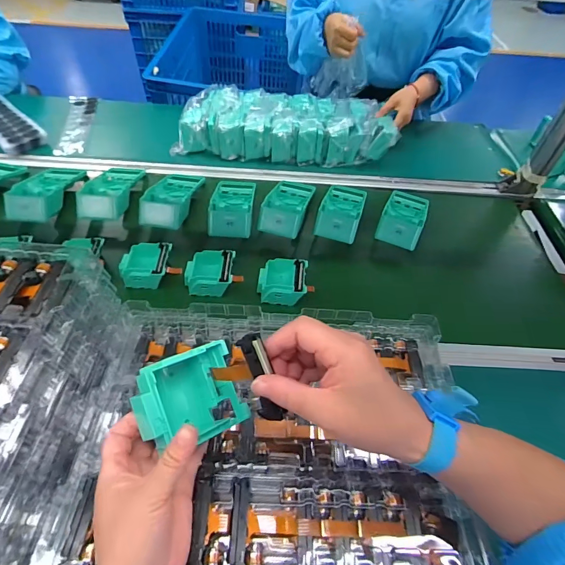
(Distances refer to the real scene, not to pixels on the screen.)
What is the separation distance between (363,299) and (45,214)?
0.653m

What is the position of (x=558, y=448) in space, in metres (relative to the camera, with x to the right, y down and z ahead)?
(0.454, 0.272, 0.605)

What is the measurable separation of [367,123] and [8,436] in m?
0.898

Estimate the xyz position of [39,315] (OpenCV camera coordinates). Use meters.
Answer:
(-0.222, 0.030, 0.336)

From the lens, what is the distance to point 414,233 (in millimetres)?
706

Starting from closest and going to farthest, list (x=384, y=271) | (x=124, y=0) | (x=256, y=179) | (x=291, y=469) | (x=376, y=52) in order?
(x=291, y=469), (x=384, y=271), (x=256, y=179), (x=376, y=52), (x=124, y=0)

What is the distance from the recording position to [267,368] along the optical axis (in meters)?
0.271

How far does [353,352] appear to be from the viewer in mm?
245

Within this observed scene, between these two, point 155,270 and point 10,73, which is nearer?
point 155,270

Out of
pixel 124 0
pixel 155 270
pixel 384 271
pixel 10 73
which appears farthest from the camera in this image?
pixel 124 0

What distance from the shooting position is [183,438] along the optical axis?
27.6 cm

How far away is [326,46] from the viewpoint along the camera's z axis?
3.015 feet

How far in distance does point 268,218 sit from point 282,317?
309 mm

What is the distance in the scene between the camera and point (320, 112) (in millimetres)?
920

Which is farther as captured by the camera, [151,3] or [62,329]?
[151,3]

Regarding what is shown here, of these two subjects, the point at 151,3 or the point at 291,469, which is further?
the point at 151,3

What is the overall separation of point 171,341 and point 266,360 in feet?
0.721

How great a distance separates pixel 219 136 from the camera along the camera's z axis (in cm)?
84.6

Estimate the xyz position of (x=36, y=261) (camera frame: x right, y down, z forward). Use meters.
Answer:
(-0.250, -0.021, 0.374)

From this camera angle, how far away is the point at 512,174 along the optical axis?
930 mm

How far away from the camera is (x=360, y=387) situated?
0.801 ft

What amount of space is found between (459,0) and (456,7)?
15mm

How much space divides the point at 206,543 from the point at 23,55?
4.465 feet
